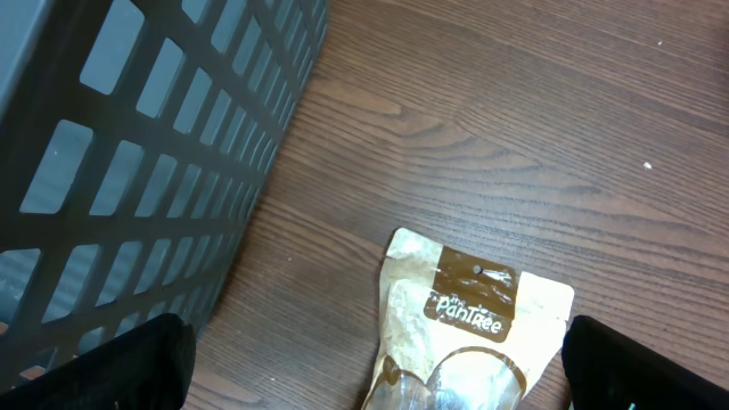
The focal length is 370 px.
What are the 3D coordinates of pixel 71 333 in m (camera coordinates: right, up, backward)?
(-0.108, -0.047, -0.135)

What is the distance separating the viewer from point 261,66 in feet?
0.68

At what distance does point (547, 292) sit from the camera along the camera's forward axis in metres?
0.31

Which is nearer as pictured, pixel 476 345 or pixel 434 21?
pixel 476 345

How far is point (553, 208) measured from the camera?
1.053 ft

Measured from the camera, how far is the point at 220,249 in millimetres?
265

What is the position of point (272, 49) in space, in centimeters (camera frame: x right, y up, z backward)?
(-5.4, 9.1, -21.5)

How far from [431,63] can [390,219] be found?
0.15m

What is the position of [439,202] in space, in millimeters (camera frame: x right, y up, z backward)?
(64, 4, -326)

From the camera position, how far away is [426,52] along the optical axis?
1.104ft

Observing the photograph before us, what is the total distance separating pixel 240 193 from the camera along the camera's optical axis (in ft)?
0.85

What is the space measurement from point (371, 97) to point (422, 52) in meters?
0.06

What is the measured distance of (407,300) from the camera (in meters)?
0.30

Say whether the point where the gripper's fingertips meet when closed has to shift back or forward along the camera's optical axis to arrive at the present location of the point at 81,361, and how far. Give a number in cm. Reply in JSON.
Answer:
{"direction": "back", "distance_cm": 2.7}

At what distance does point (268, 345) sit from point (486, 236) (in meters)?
0.21

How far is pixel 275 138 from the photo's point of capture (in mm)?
290

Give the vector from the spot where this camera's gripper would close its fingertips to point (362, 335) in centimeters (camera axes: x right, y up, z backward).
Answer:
(-0.2, -7.8, -22.5)

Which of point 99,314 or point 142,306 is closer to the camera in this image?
point 99,314

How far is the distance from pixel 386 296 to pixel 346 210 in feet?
0.27

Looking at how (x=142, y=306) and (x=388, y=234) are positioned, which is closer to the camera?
(x=142, y=306)

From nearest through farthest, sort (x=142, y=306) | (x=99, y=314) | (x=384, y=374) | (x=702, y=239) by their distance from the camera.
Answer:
(x=99, y=314) < (x=142, y=306) < (x=384, y=374) < (x=702, y=239)

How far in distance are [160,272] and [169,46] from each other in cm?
11.1

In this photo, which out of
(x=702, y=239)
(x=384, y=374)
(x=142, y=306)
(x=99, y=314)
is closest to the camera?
(x=99, y=314)

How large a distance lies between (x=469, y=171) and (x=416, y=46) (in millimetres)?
125

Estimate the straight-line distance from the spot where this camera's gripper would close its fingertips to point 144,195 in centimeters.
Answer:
10.8

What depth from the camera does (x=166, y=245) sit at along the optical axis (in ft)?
0.59

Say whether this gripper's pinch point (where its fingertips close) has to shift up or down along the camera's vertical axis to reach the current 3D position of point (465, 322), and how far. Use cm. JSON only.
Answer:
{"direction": "down", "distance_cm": 6.1}
